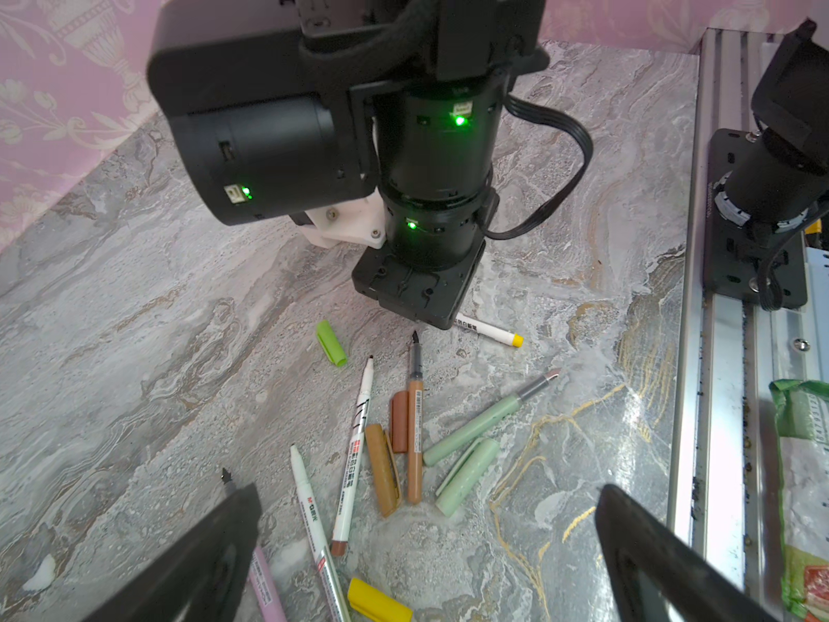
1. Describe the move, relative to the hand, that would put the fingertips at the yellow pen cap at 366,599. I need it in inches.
left 1.4; down 6.4; forward 2.2
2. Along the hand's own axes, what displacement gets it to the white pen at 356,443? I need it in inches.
left 2.0; down 4.5; forward 5.0
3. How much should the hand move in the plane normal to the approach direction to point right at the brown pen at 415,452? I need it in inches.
left 0.2; down 4.5
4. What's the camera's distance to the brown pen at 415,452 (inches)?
10.0
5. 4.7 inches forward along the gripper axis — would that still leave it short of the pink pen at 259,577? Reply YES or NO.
NO
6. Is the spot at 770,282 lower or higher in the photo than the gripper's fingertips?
higher
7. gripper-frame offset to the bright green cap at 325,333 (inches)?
left 3.4; down 2.8; forward 8.0
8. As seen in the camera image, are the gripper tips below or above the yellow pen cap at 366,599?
above
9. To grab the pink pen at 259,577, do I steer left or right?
left
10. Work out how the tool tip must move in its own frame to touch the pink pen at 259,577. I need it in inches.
left 4.2; down 6.4; forward 2.7
